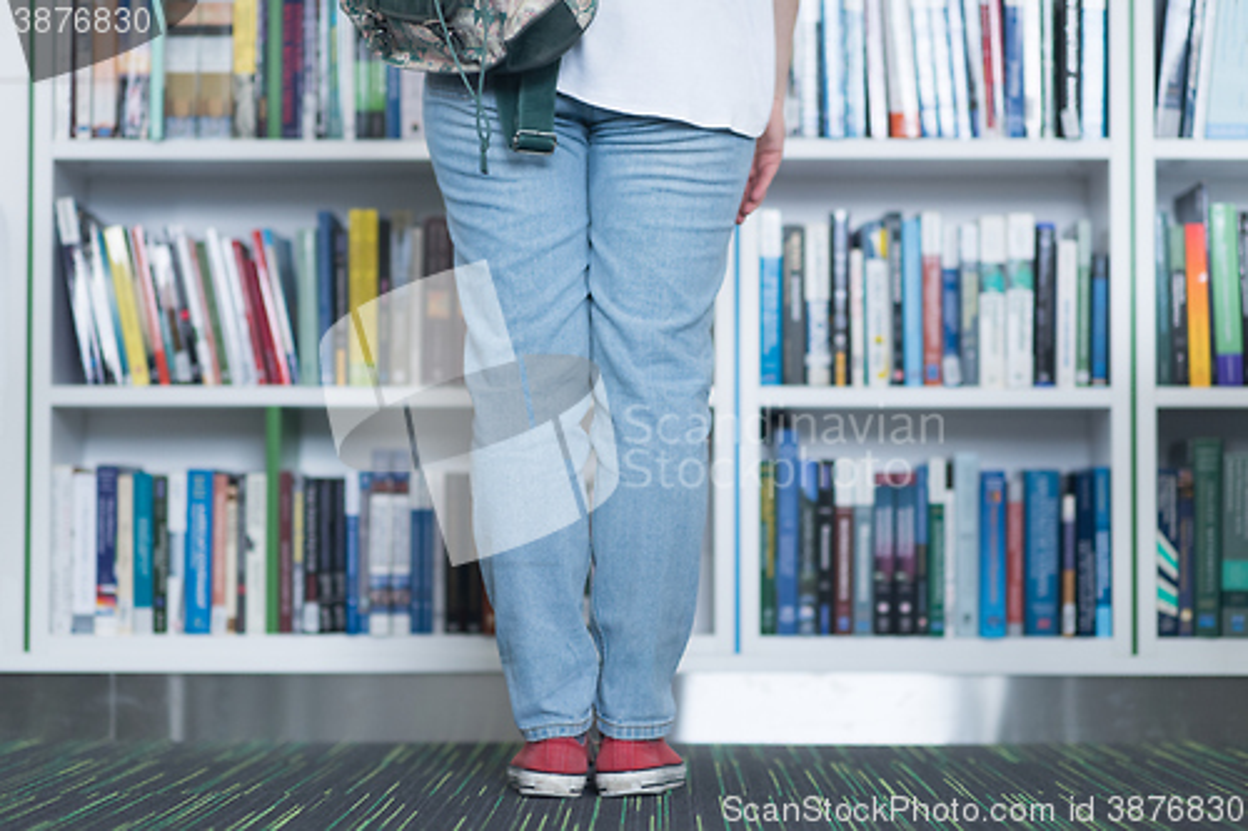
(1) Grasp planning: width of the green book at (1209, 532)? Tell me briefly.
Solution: 0.04 m, roughly.
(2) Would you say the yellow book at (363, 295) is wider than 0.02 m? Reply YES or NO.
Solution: YES
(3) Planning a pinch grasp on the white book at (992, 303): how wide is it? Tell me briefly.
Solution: That'd be about 0.04 m.
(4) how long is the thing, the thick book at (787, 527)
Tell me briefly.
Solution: 0.30 m or so.
